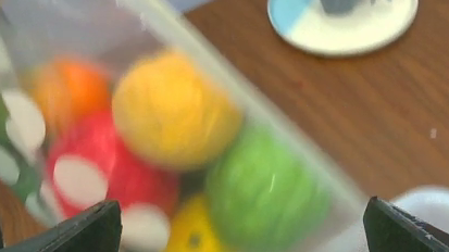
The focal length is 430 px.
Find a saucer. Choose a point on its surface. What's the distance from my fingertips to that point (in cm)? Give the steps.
Where the fingertips would meet: pixel (241, 208), depth ≈ 14.9 cm
Saucer: pixel (344, 34), depth ≈ 58.1 cm
Forward = object depth − fingertip depth = 58.1 − 14.9 = 43.2 cm
Right of the fingertips ≈ 13.5 cm
Down from the fingertips ≈ -18.5 cm
Distance = √(forward² + right² + down²) = √(43.2² + 13.5² + (-18.5)²) = 48.9 cm
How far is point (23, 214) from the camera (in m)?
0.516
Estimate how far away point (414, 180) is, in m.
0.458
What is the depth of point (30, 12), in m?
0.199
